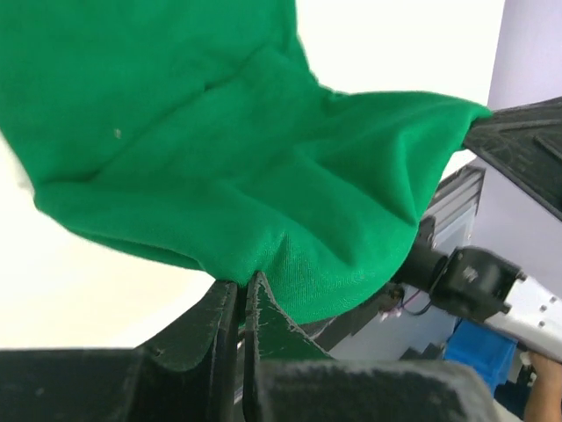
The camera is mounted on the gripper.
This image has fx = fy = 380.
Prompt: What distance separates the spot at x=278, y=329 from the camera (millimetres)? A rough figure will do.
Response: 86 mm

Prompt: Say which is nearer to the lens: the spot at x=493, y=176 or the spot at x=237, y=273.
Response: the spot at x=237, y=273

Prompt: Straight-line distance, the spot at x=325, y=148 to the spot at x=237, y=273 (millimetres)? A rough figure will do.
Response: 105 mm

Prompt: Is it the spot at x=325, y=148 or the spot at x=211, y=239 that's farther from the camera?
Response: the spot at x=325, y=148

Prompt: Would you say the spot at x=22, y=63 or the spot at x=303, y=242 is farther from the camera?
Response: the spot at x=22, y=63

